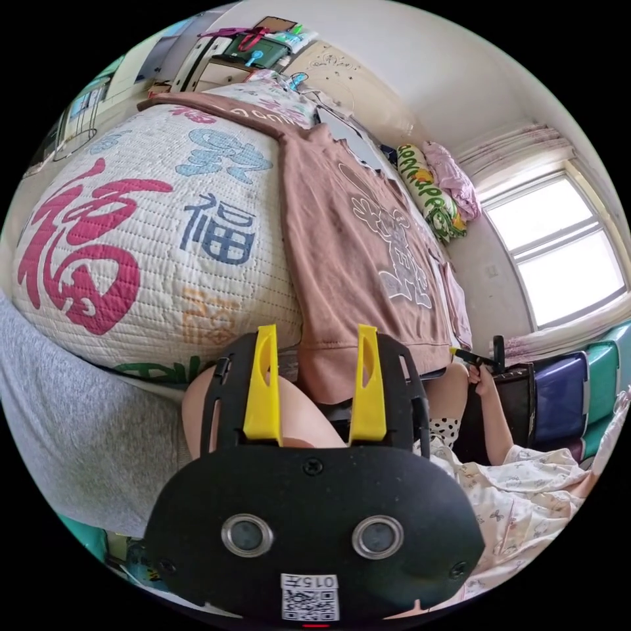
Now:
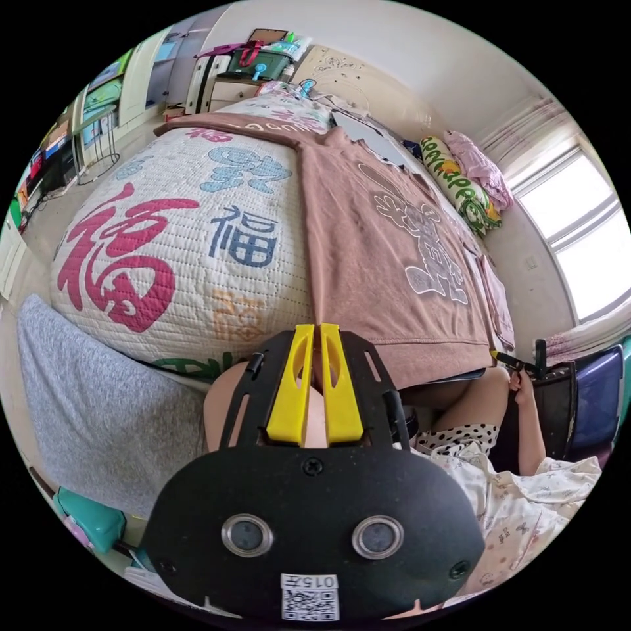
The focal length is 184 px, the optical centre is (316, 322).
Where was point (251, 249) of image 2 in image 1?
[227, 244]
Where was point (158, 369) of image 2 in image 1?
[120, 374]
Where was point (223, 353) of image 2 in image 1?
[190, 357]
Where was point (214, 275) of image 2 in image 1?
[185, 272]
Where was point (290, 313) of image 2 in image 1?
[267, 316]
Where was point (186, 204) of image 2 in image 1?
[158, 187]
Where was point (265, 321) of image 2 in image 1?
[239, 324]
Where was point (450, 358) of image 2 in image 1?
[416, 360]
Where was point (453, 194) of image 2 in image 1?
[422, 202]
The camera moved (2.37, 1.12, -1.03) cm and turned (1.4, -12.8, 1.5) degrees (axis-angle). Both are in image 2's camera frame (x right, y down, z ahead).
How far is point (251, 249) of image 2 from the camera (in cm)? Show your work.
Same point in image 1: (227, 244)
Lens distortion: too large to triangulate
Depth: about 22.8 cm
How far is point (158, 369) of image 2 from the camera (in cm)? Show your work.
Same point in image 1: (120, 374)
Lens distortion: too large to triangulate
Depth: about 24.7 cm
